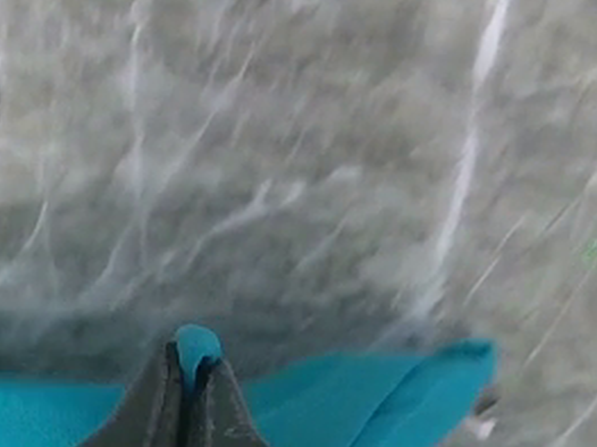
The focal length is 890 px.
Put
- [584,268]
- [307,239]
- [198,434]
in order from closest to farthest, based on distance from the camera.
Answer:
1. [198,434]
2. [307,239]
3. [584,268]

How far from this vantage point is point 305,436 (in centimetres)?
23.7

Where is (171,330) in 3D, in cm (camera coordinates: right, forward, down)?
(-3.3, 22.8, 2.8)

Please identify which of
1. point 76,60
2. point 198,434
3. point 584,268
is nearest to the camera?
point 198,434

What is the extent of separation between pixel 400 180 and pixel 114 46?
81 millimetres

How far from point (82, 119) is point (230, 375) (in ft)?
0.327

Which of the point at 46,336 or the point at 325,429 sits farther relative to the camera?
the point at 325,429

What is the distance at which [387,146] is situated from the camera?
235mm

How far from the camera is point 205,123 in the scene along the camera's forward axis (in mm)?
219

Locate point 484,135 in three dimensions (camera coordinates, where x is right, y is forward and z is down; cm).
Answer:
(4.9, 24.2, -2.3)

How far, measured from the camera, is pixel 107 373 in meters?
0.225

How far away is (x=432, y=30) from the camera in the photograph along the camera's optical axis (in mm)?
232

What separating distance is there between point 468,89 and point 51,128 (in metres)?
0.108

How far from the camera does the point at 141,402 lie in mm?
117

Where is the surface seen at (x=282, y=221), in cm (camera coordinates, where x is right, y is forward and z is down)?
(-0.4, 23.0, 0.0)

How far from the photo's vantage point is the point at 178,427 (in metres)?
0.114

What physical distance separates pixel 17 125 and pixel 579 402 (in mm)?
180

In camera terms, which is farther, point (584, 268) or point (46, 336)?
point (584, 268)

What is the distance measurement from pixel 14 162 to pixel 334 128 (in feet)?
0.262

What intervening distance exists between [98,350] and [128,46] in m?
0.076

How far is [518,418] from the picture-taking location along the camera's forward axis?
0.264 meters

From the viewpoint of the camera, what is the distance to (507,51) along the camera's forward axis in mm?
239
